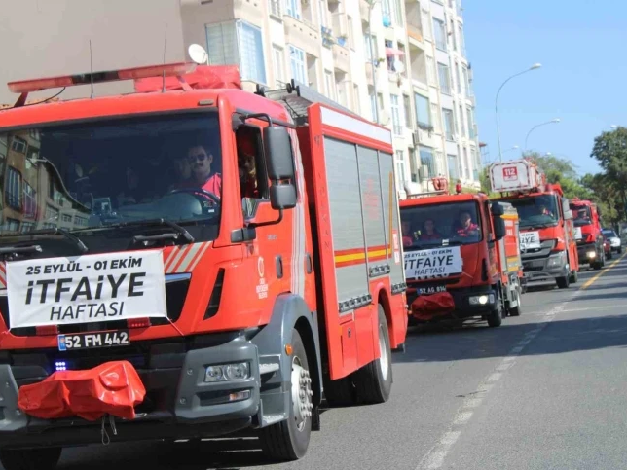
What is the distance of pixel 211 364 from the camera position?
307 inches

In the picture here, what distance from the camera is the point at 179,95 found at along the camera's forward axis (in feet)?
27.0

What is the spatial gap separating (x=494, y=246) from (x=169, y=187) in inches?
570

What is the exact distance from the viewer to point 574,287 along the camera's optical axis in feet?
111

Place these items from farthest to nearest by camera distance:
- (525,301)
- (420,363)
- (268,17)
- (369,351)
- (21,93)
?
(268,17) > (525,301) > (420,363) > (369,351) > (21,93)

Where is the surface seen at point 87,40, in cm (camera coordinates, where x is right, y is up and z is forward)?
(-633, 544, 3267)

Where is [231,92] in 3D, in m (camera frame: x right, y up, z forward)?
(-0.59, 1.02, 8.43)

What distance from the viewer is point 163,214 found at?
794 centimetres

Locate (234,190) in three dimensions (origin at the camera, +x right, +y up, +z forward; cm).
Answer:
(-55, 31, 804)

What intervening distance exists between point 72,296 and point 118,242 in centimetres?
49

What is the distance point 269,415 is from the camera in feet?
26.9

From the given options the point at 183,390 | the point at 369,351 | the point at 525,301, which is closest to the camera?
the point at 183,390

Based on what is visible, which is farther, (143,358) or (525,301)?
(525,301)

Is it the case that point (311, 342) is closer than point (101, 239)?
No

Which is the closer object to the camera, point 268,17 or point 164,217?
point 164,217

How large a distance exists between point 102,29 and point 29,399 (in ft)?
86.0

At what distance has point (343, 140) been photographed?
434 inches

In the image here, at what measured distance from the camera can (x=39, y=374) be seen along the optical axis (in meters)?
7.96

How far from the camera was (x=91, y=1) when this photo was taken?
32823 millimetres

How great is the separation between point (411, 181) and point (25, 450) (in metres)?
52.5

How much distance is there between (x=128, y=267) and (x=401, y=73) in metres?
53.9

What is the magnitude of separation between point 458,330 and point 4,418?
1471cm

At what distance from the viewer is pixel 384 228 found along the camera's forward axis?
41.3ft
